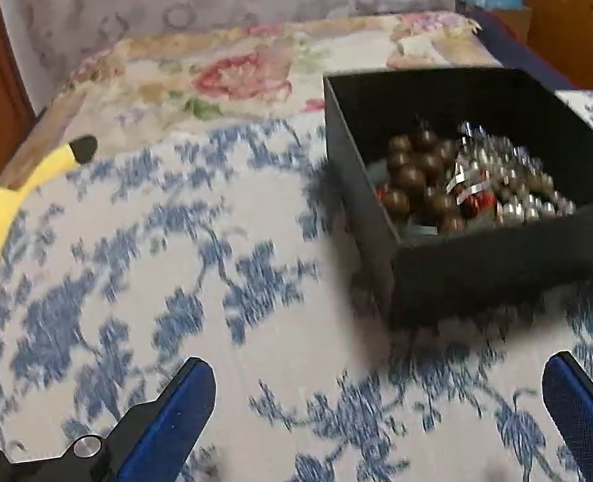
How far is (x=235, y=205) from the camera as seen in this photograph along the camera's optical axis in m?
0.23

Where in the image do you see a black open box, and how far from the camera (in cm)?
(521, 251), 13.8 cm

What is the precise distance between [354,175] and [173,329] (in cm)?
10.7

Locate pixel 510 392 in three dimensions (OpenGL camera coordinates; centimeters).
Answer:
(8.3, -6.2, -14.0)

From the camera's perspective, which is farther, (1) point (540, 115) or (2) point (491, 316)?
(1) point (540, 115)

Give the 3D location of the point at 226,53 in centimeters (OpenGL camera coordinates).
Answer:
(-22.6, 54.2, -110.8)

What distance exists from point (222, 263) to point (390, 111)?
0.13m

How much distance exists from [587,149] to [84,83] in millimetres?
1209

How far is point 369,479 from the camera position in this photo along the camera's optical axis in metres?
0.13

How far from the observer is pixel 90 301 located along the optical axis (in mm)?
196

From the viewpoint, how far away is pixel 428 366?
0.508 ft

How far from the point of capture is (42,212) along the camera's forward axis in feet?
0.83

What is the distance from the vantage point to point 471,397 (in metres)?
0.14

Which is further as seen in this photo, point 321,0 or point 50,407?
point 321,0

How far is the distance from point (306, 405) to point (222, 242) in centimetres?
9.7

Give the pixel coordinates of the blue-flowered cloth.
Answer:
(314, 391)

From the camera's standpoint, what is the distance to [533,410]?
0.437 ft

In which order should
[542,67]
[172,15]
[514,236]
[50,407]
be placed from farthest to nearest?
[172,15]
[542,67]
[50,407]
[514,236]

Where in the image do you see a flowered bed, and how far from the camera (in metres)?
[261,71], 0.998 metres

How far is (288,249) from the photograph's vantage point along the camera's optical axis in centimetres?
20.6
